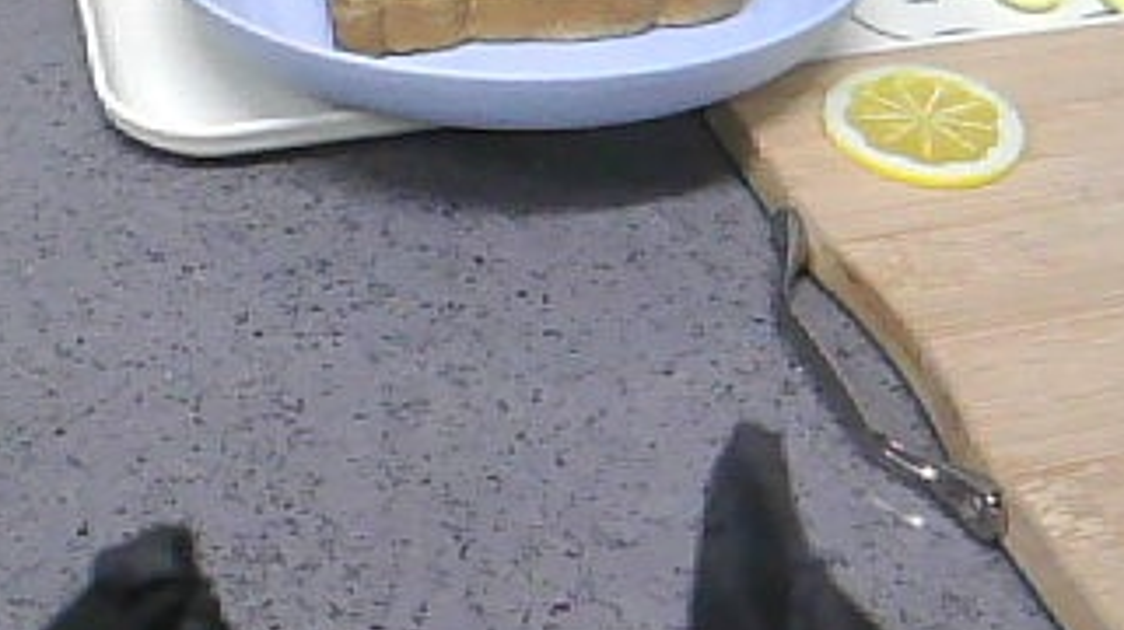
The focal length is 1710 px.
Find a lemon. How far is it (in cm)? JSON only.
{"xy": [926, 124], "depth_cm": 49.3}
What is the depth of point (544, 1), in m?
0.508
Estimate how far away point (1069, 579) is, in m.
0.367
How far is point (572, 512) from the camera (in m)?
0.398
